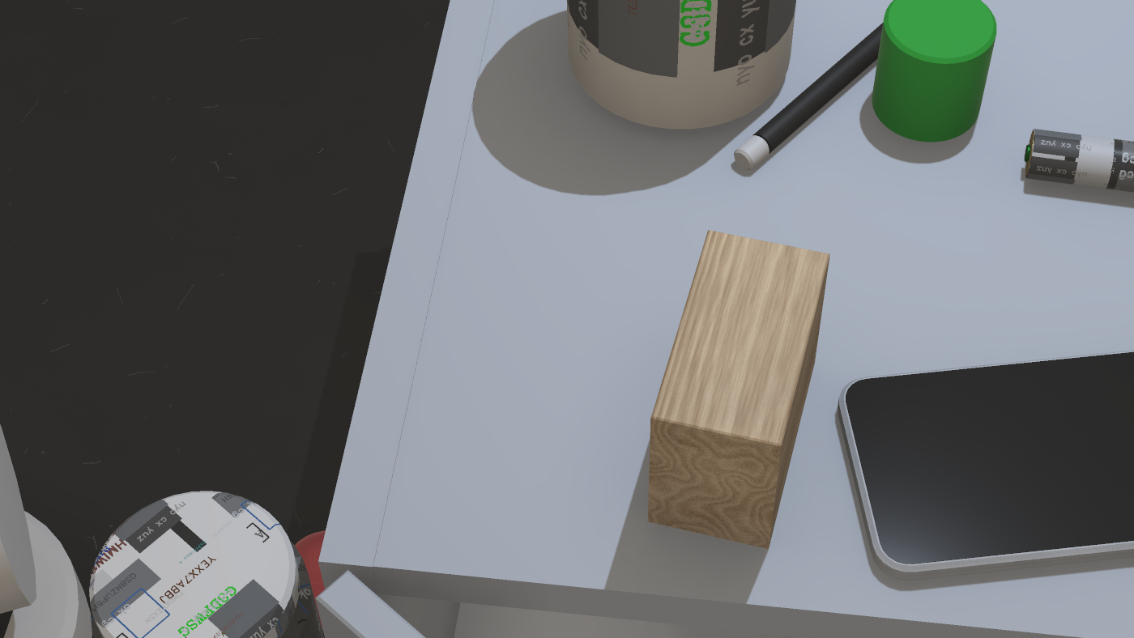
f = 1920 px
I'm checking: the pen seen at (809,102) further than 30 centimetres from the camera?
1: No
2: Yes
2
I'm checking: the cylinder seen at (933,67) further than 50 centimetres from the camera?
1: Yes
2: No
1
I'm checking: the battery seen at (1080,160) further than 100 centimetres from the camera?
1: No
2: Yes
1
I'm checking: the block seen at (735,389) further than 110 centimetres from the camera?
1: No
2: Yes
1
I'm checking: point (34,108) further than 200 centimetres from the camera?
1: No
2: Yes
1
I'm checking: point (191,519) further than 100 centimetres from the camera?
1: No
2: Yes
1
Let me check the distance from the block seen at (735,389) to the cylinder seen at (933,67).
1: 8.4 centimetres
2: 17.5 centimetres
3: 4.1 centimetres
2
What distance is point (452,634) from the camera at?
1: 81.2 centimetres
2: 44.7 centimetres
1
